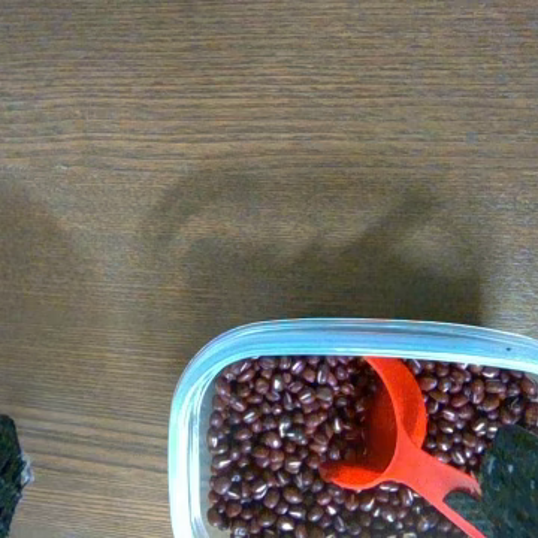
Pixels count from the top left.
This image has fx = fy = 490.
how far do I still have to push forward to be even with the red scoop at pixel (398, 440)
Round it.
about 7 cm
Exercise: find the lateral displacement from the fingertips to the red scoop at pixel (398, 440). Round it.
right: 5 cm
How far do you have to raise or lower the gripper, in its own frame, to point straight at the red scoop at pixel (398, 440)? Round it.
down: 7 cm
